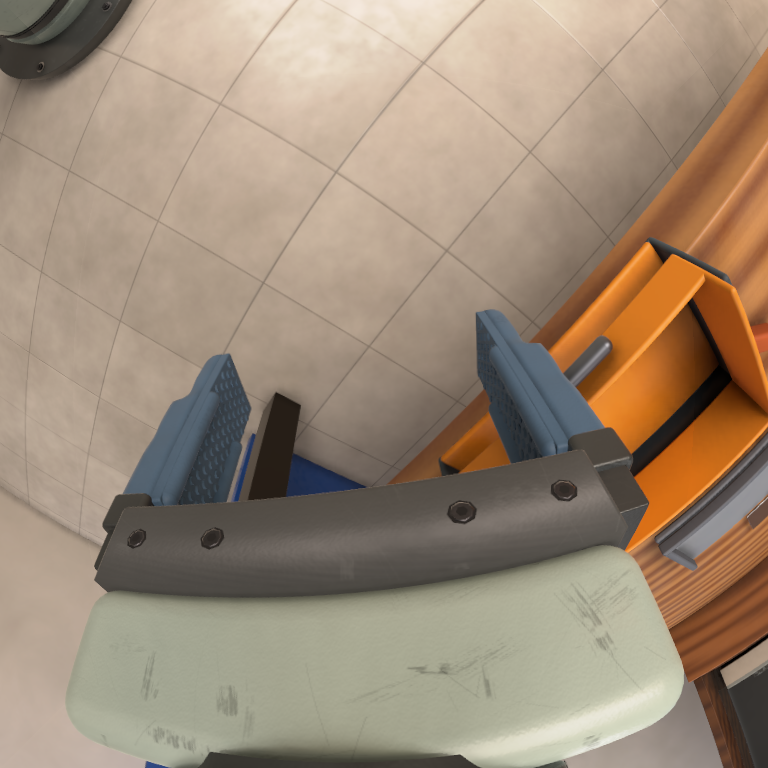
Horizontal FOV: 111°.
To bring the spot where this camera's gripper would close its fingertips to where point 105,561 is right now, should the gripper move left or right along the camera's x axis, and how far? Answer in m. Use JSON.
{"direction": "left", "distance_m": 0.042}

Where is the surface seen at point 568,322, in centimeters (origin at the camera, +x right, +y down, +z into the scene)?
(10.0, -3.3, 19.8)

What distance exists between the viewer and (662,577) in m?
0.348

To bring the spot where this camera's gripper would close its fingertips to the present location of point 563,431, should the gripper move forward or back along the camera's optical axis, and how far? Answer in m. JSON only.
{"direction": "back", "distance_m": 0.068}

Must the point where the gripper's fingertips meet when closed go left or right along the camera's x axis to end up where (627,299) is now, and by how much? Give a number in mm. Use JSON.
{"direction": "right", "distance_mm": 115}

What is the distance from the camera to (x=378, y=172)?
744 millimetres

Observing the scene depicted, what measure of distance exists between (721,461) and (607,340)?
10.8 cm

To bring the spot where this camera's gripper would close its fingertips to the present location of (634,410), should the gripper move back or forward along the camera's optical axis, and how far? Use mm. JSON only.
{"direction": "forward", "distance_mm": 27}

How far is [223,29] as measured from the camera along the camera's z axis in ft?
1.743

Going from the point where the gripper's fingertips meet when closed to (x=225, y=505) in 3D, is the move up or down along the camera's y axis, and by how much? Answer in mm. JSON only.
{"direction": "down", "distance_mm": 31}

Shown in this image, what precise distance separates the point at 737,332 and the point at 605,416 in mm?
84

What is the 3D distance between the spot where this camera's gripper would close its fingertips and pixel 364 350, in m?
0.829

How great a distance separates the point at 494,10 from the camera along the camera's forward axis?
540mm

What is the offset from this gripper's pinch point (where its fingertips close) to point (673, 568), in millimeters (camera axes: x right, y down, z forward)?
(348, 223, 186)

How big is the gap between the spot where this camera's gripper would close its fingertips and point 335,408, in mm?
929

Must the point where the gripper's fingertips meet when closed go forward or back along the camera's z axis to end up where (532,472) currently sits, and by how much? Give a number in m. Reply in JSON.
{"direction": "back", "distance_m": 0.089}

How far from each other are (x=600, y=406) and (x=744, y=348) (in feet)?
0.259

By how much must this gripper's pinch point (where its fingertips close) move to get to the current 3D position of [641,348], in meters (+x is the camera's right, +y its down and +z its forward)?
(0.101, -0.004, -0.035)

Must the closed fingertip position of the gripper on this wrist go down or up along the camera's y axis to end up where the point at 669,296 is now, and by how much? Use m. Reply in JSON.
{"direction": "up", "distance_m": 0.023}

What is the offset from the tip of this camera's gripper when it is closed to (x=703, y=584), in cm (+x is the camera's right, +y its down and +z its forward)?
(50.4, 31.8, 26.0)
